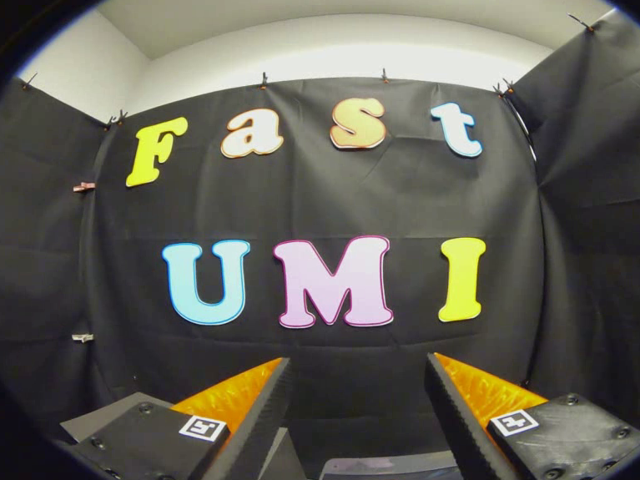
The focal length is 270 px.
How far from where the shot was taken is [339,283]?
0.826 metres

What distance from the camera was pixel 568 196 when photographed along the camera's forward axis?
63.2cm

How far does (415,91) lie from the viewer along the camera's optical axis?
0.908 m

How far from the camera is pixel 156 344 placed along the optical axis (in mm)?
830

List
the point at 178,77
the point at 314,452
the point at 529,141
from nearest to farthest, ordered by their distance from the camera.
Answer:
1. the point at 314,452
2. the point at 529,141
3. the point at 178,77

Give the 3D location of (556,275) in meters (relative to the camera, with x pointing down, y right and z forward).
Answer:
(0.137, 0.815, 0.677)

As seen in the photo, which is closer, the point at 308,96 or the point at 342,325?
the point at 342,325

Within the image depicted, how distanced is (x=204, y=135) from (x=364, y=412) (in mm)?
1286

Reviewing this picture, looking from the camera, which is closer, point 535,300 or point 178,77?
point 535,300

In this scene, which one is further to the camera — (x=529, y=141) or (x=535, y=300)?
(x=529, y=141)

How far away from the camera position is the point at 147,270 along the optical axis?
0.860m

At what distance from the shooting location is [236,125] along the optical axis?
0.921 metres

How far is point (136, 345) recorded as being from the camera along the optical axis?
0.835m

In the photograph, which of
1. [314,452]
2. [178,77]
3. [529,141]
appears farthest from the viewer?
[178,77]

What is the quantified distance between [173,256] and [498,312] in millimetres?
1141

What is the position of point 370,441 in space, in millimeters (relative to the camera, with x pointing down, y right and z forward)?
(829, 149, 711)

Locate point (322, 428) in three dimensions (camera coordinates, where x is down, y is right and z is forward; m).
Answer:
(0.757, -0.021, 0.744)

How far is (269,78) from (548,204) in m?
1.262

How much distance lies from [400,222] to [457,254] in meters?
0.224

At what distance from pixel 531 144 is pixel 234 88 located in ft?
4.206

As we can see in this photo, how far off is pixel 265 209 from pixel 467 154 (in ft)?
2.469

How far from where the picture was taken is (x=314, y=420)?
29.70 inches

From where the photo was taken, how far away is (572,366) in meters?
0.509
